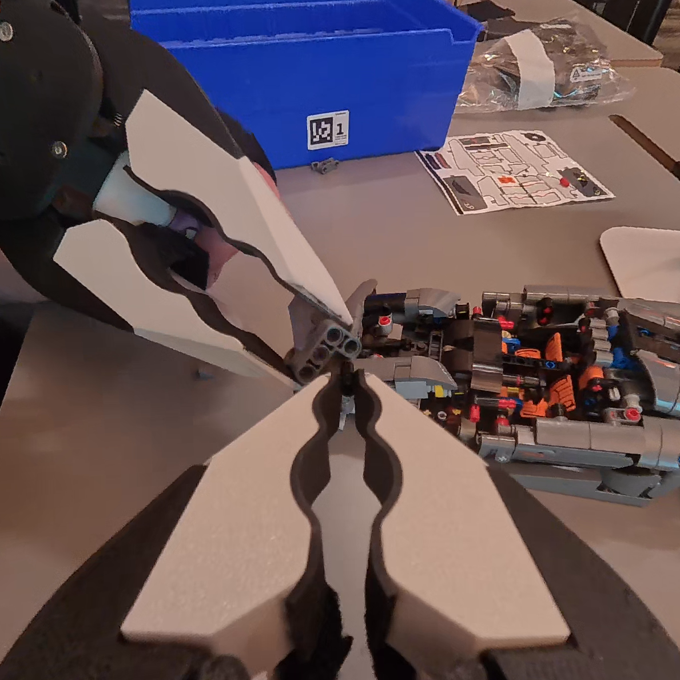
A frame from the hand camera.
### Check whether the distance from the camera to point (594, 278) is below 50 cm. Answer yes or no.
yes

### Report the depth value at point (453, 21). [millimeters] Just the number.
488

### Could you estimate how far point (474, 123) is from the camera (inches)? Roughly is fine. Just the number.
23

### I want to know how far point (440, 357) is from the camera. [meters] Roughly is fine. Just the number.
0.26

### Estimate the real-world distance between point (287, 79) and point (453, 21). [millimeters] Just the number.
179

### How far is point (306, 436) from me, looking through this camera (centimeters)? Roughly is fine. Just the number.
10

